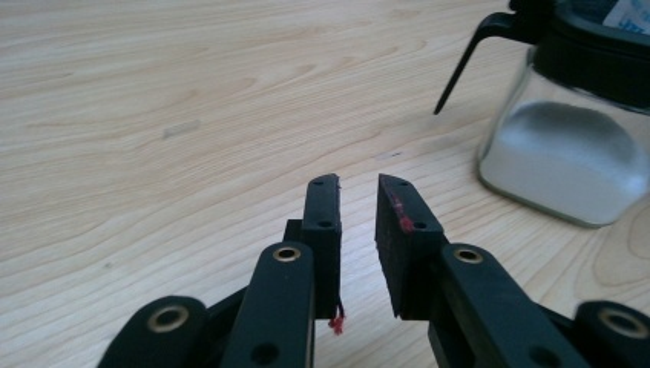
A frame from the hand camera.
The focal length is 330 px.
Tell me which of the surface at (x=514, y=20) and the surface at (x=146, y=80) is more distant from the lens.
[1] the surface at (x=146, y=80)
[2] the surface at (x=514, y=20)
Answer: [1]
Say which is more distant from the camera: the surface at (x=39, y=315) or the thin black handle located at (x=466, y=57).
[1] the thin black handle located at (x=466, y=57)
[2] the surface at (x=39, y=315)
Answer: [1]
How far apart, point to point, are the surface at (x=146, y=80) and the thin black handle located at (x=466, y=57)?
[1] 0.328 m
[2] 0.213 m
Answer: [2]
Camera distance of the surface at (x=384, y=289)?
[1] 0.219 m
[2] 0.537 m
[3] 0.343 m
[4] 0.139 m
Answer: [4]
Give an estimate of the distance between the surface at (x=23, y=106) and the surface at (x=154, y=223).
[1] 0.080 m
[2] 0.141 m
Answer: [2]
